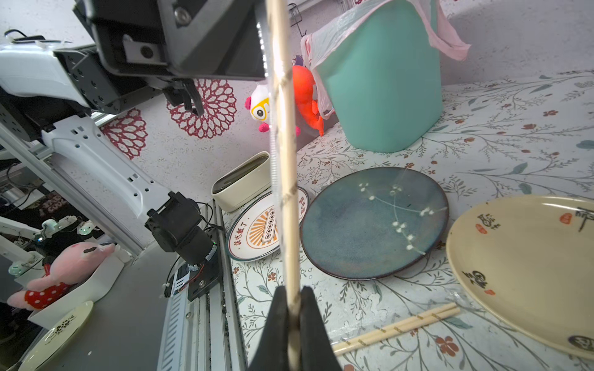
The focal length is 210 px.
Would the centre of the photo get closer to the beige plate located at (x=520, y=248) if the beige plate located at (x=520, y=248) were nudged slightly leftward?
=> yes
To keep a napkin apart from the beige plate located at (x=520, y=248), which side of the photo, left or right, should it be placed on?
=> left
